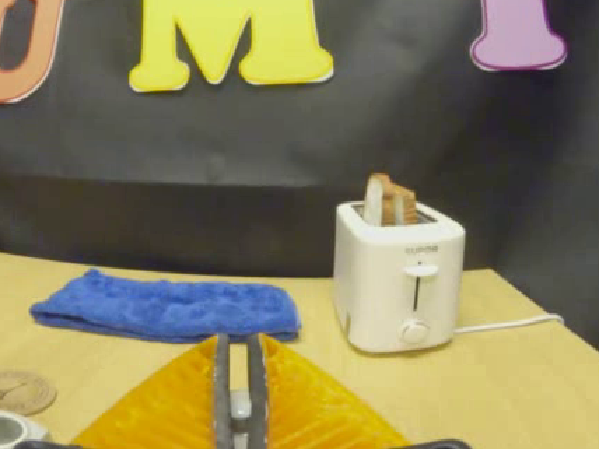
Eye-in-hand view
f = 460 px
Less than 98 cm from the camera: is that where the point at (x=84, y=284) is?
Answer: yes
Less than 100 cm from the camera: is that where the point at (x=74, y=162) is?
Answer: yes
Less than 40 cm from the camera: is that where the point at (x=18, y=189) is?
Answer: no
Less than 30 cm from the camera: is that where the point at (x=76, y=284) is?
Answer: no
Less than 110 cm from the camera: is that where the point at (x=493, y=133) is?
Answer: yes
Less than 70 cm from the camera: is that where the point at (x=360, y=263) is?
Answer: yes
